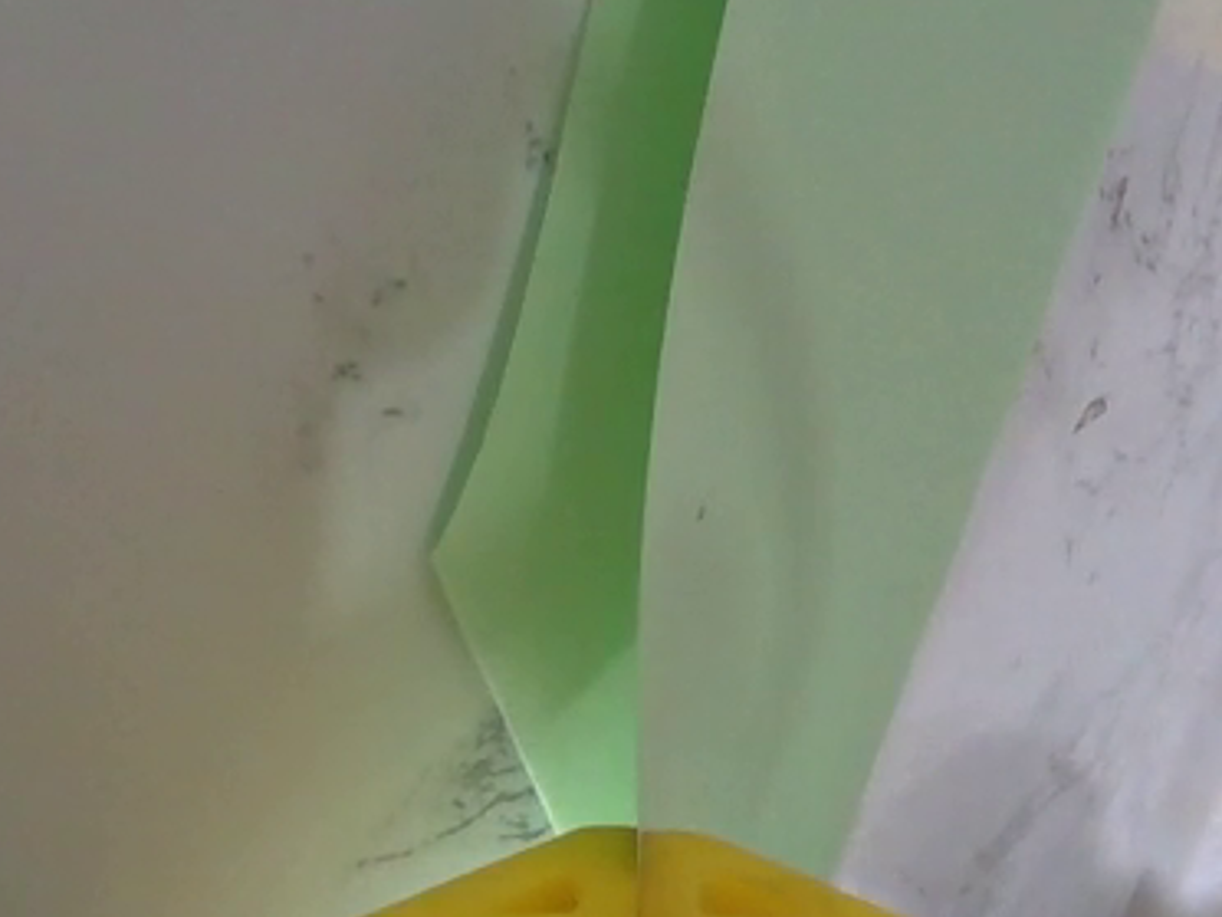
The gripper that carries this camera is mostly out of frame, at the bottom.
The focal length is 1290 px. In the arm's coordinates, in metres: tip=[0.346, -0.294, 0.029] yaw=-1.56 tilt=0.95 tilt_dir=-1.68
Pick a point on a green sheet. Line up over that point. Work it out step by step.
Green sheet: at (546, 507)
Where the gripper would land: (468, 797)
Error right in the picture: about 0.010 m
Error up in the picture: about 0.023 m
Picture right, in the arm's axes = (cos(yaw), sin(yaw)) = (cos(-1.56), sin(-1.56)) = (0.011, -1.000)
Picture up, in the arm's axes = (-sin(yaw), cos(yaw)) = (1.000, 0.011)
Move = error right * picture right + error up * picture up = 0.010 * (0.011, -1.000) + 0.023 * (1.000, 0.011) = (0.023, -0.010) m
New position = tip + move = (0.346, -0.294) + (0.023, -0.010) = (0.369, -0.304) m
Length of the move = sqrt(0.023^2 + (-0.010)^2) = 0.025 m
Lined up to begin with (within 0.02 m)? 0.025 >= 0.02, so no
